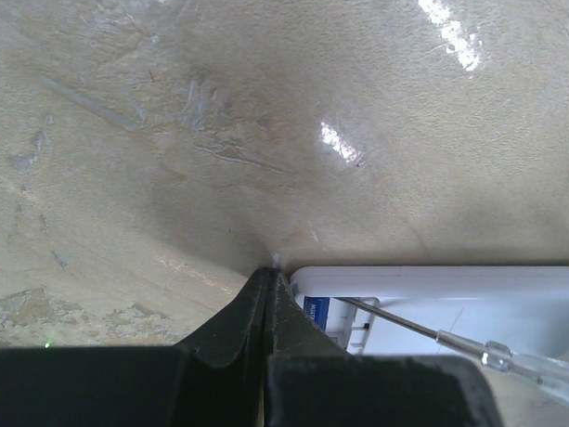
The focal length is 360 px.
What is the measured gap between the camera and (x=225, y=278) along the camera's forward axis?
0.489ft

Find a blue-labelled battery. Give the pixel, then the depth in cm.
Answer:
[316, 310], 14.5 cm

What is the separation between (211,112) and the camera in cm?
10.1

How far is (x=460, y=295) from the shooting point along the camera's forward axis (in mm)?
142

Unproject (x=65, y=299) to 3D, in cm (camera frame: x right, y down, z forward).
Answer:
(-9.3, 3.7, 15.4)

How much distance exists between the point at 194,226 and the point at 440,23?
3.79 inches

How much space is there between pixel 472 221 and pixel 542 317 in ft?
0.23

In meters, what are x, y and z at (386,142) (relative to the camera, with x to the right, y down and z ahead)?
(0.031, -0.022, 0.110)

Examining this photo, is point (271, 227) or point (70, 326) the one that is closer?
point (271, 227)

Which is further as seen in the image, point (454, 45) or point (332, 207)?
point (332, 207)

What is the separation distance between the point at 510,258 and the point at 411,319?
49 millimetres

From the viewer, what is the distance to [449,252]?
145 millimetres

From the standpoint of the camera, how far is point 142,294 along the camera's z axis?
154 mm

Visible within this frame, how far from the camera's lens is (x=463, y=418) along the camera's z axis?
1.17 inches

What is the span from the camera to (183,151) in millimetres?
109

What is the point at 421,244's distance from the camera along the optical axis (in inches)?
5.54

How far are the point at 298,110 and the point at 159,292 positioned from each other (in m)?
0.10

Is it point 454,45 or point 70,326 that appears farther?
point 70,326
